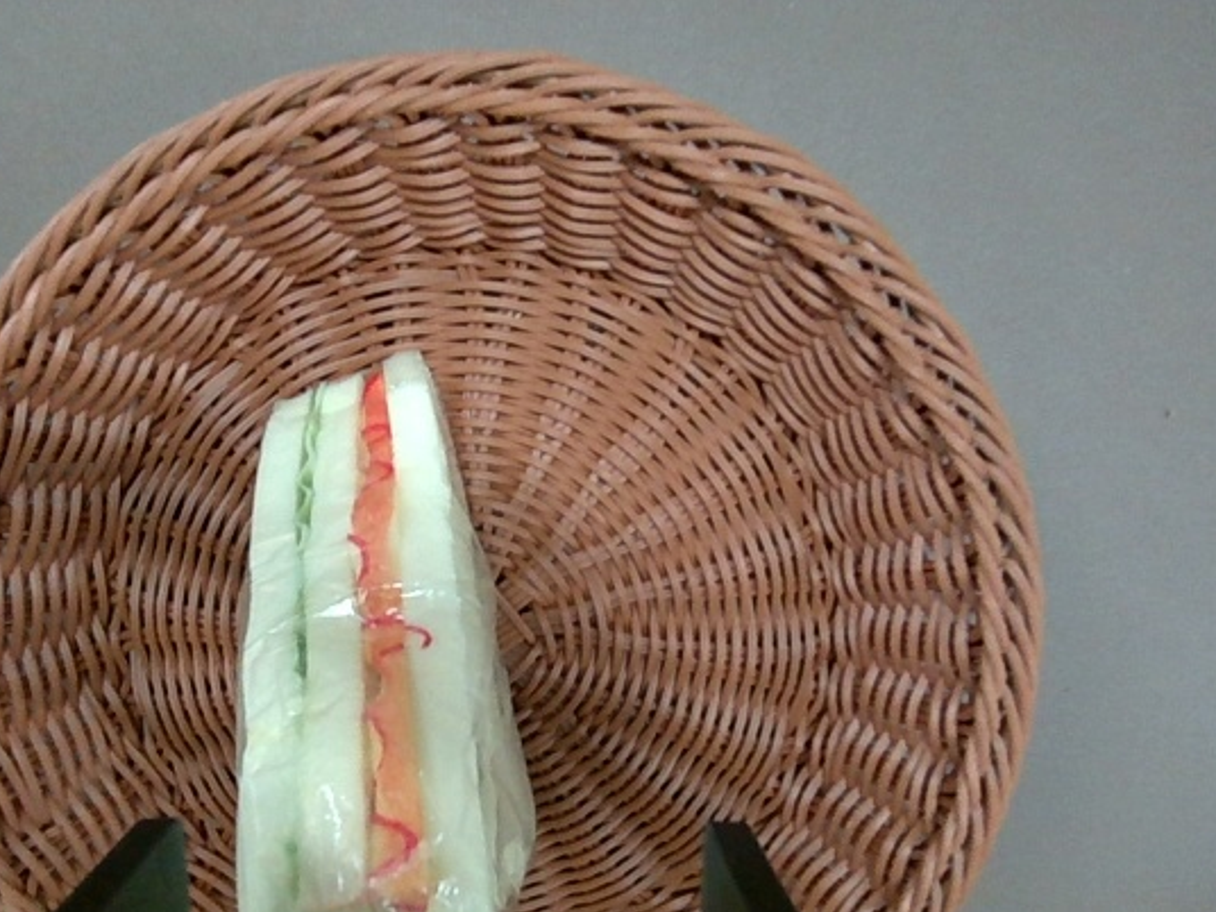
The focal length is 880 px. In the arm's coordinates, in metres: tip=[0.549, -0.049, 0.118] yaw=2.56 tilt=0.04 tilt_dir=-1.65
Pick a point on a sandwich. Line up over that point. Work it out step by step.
Sandwich: at (375, 724)
Where the gripper would land: (451, 835)
Error right in the image ≈ -0.016 m
Error up in the image ≈ 0.017 m
Image right, in the arm's axes = (cos(yaw), sin(yaw)) = (cos(2.56), sin(2.56)) = (-0.836, 0.549)
Image up, in the arm's axes = (-sin(yaw), cos(yaw)) = (-0.549, -0.836)
Move = error right * image right + error up * image up = -0.016 * (-0.836, 0.549) + 0.017 * (-0.549, -0.836) = (0.004, -0.023) m
Target = tip + move = (0.549, -0.049) + (0.004, -0.023) = (0.553, -0.072) m
Length of the move = sqrt(0.004^2 + (-0.023)^2) = 0.023 m
Already lined up (within 0.02 m)? 0.023 >= 0.02, so no
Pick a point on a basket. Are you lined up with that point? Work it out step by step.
Basket: at (738, 452)
Where the gripper would land: (451, 835)
Error right in the image ≈ 0.075 m
Error up in the image ≈ 0.067 m
Image right, in the arm's axes = (cos(yaw), sin(yaw)) = (cos(2.56), sin(2.56)) = (-0.836, 0.549)
Image up, in the arm's axes = (-sin(yaw), cos(yaw)) = (-0.549, -0.836)
Move = error right * image right + error up * image up = 0.075 * (-0.836, 0.549) + 0.067 * (-0.549, -0.836) = (-0.099, -0.015) m
Target = tip + move = (0.549, -0.049) + (-0.099, -0.015) = (0.450, -0.064) m
Length of the move = sqrt((-0.099)^2 + (-0.015)^2) = 0.100 m
Lined up (within 0.02 m)? 0.100 >= 0.02, so no
